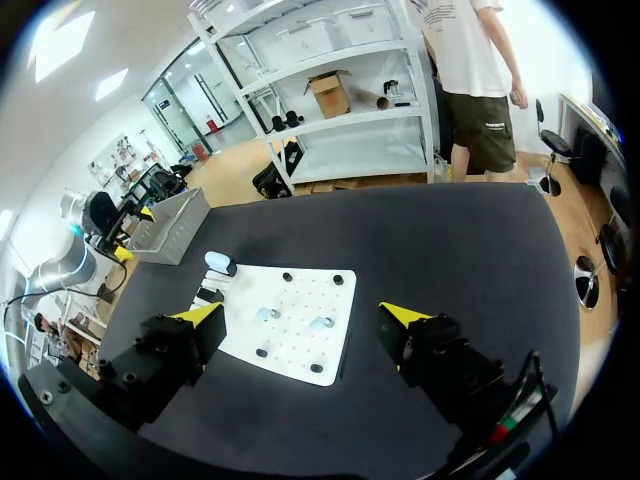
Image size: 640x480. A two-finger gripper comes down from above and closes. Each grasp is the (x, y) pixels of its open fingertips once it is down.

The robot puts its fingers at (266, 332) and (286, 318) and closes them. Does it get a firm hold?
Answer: No

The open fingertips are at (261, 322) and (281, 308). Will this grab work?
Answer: Yes

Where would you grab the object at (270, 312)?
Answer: [[255, 328], [287, 302]]

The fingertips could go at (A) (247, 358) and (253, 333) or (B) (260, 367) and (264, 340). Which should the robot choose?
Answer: B

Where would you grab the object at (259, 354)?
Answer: [[261, 364], [266, 343]]

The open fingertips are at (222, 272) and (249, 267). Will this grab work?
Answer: No

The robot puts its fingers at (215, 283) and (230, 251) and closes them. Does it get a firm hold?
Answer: Yes

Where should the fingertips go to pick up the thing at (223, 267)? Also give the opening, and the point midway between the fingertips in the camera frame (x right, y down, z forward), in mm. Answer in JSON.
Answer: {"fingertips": [[216, 281], [231, 253]], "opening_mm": 63, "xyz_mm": [-154, 62, 365]}

